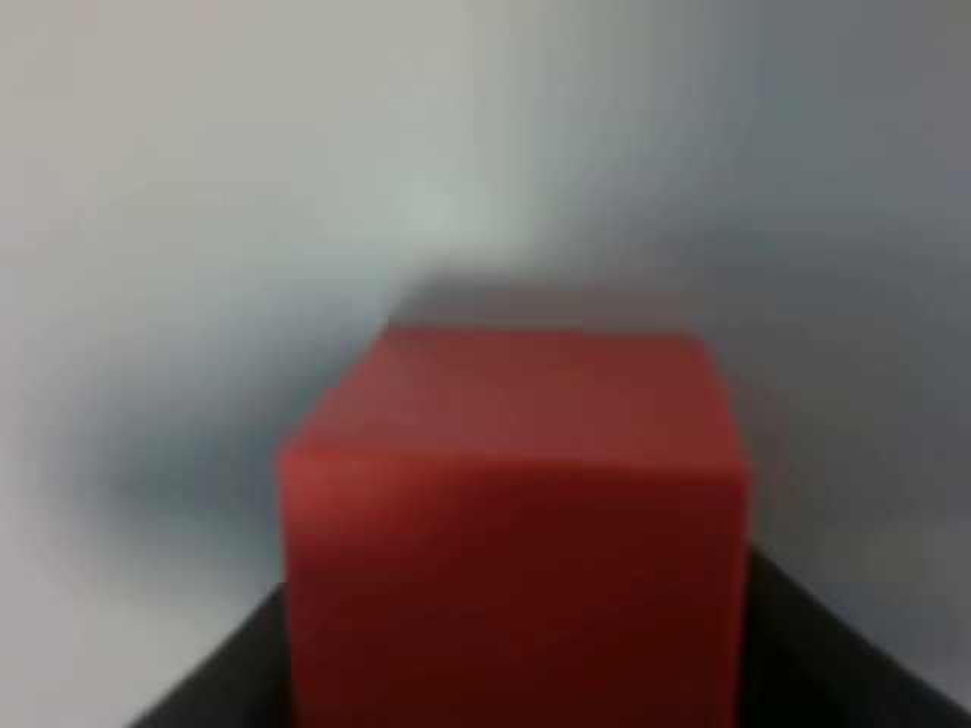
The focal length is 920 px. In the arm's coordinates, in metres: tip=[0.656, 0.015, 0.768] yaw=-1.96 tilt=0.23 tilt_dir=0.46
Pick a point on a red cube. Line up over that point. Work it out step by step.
Red cube: pixel (516, 516)
Going straight down, the gripper lands at: (518, 552)
Gap right in the image ≈ 0.005 m
Gap up in the image ≈ 0.026 m
Image right, in the arm's axes = (cos(yaw), sin(yaw)) = (cos(-1.96), sin(-1.96)) = (-0.379, -0.925)
Image up, in the arm's axes = (-sin(yaw), cos(yaw)) = (0.925, -0.379)
Move = gap right × image right + gap up × image up = 0.005 × (-0.379, -0.925) + 0.026 × (0.925, -0.379) = (0.022, -0.014) m
Goal = tip + move = (0.656, 0.015) + (0.022, -0.014) = (0.678, 0.001) m
Length of the move = √(0.022² + (-0.014)²) = 0.026 m
Already lined up (within 0.02 m)? 0.026 ≥ 0.02, so no
